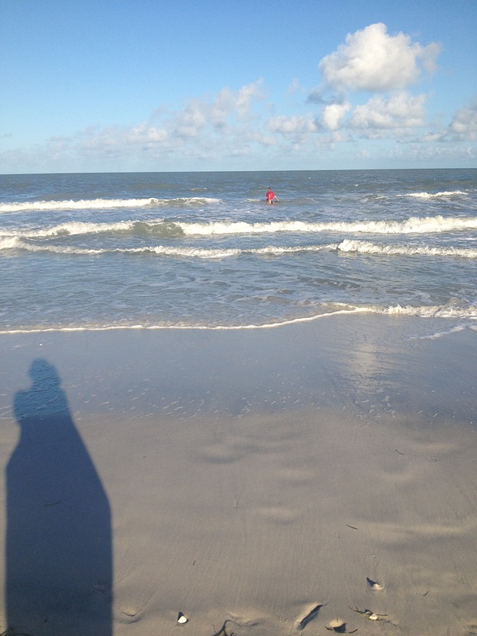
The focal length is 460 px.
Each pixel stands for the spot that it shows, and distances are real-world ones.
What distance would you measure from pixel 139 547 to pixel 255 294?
20.5 ft

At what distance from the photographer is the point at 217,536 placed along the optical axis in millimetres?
2811

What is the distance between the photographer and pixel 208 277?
10242 mm

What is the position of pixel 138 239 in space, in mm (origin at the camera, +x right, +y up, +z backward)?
(-3626, 2833, -16500)

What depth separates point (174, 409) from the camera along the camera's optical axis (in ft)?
14.5

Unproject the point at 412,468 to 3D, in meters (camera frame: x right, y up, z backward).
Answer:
(1.33, -1.15, -3.48)

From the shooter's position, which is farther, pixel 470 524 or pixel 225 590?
pixel 470 524

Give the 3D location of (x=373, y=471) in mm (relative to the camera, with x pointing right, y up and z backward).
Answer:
(1016, -1156, -3430)

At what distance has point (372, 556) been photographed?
2.65 metres

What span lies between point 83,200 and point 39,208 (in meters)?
3.08

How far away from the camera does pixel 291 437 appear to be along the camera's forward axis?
12.8 feet

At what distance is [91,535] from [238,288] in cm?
668

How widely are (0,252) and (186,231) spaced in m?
7.22

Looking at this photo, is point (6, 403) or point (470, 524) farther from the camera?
point (6, 403)

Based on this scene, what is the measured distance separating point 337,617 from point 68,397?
11.1ft

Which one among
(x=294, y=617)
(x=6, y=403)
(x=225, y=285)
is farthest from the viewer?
(x=225, y=285)

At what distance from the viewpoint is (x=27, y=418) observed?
4.31m

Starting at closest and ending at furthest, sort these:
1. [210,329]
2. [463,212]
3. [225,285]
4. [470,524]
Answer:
1. [470,524]
2. [210,329]
3. [225,285]
4. [463,212]

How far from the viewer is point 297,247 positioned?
1409cm

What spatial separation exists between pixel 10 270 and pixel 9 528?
956 cm

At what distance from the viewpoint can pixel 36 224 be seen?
20406 mm

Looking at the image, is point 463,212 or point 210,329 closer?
point 210,329

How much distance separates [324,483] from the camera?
130 inches
